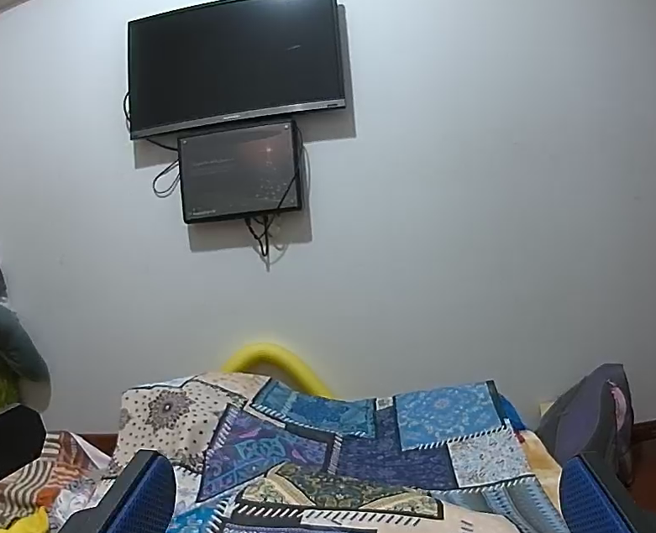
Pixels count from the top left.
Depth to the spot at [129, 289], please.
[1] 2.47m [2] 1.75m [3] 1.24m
2
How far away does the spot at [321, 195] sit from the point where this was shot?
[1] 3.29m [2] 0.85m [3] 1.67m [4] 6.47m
3
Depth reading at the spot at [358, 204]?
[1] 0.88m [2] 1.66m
2
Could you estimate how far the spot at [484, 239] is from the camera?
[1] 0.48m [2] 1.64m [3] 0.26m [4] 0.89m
2
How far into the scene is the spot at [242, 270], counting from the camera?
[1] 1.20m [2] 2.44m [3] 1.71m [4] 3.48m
3
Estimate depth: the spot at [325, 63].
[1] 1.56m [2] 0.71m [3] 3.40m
1
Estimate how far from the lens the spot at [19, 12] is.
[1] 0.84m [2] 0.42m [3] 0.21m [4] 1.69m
4
